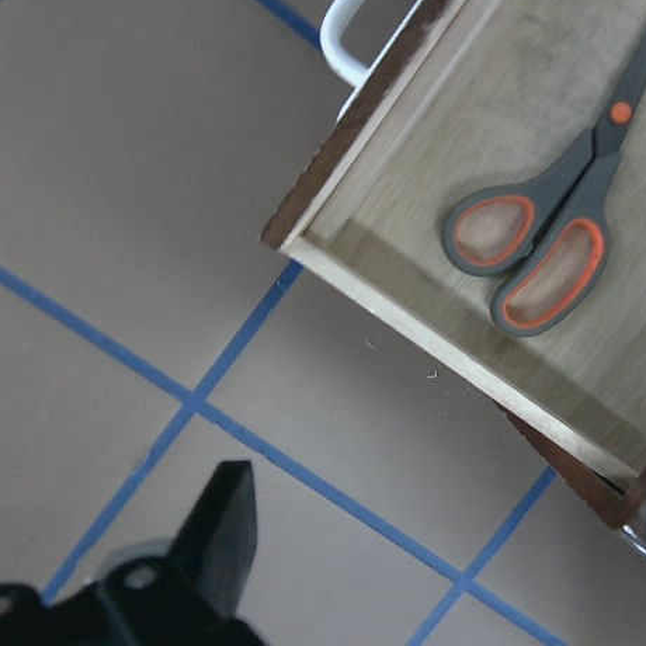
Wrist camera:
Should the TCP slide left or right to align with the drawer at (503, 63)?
From what I can see, right.
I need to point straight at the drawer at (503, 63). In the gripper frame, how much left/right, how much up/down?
Move 32 mm to the right and 121 mm up.
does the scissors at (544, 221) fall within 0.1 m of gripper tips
No
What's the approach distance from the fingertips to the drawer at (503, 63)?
Something like 190 mm.
